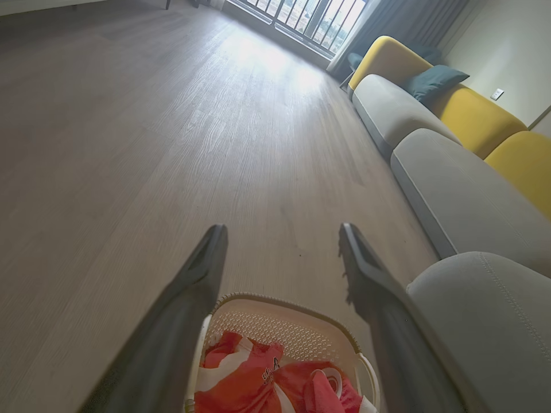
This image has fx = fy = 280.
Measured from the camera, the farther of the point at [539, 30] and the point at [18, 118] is the point at [539, 30].
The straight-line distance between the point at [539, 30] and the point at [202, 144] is 279 cm.
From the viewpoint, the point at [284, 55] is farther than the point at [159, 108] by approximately 178 cm.
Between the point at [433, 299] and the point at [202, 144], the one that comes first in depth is the point at [433, 299].
